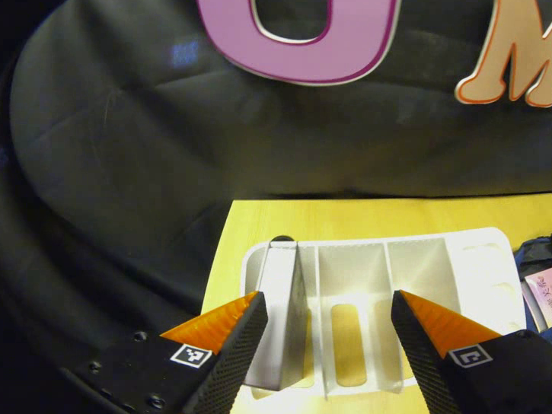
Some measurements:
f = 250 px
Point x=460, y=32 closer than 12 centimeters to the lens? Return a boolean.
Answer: False
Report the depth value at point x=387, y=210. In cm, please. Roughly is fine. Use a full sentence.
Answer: From the viewpoint of this photo, point x=387, y=210 is 50 centimeters away.
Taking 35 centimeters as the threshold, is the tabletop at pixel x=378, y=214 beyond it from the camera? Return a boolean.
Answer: True
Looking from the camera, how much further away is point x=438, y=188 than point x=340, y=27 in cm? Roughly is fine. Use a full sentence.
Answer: From the viewpoint, point x=438, y=188 is farther than point x=340, y=27 by approximately 24 centimeters.
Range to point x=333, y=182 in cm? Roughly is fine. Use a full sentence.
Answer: Looking through the camera, point x=333, y=182 is about 45 centimeters away.
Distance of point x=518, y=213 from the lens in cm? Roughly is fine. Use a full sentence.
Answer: Judging by eye, point x=518, y=213 is 43 centimeters from the camera.
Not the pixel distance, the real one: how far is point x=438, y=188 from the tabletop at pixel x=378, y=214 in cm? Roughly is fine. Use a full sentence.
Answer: distance from point x=438, y=188 to the tabletop at pixel x=378, y=214 is roughly 15 centimeters
